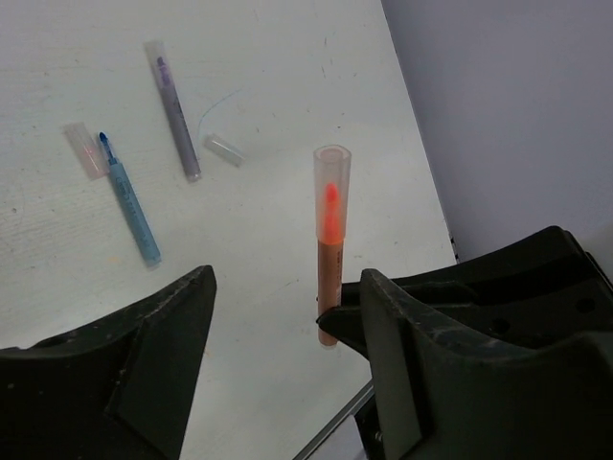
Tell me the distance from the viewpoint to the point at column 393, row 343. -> 8.8 cm
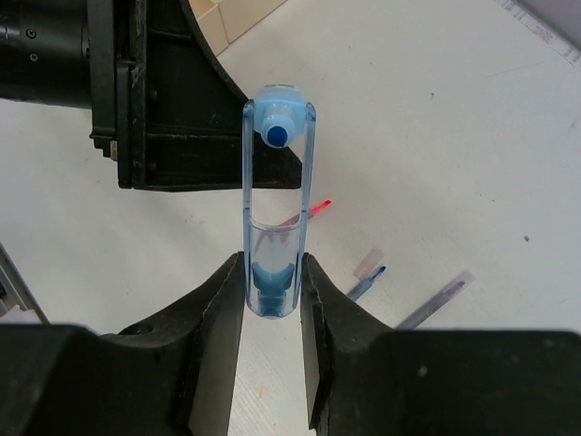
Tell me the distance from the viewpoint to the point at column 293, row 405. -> 38.1 cm
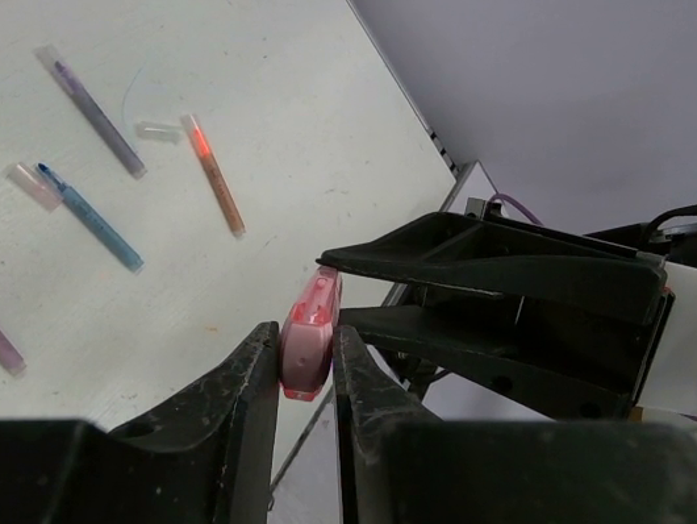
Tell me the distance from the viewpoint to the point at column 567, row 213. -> 82.2 cm
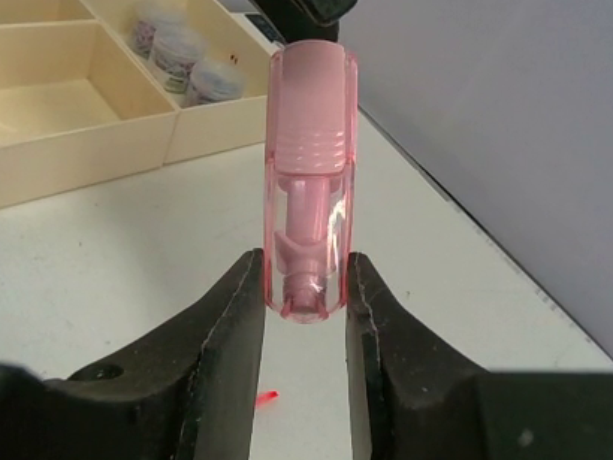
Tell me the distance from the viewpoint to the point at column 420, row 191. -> 72.6 cm
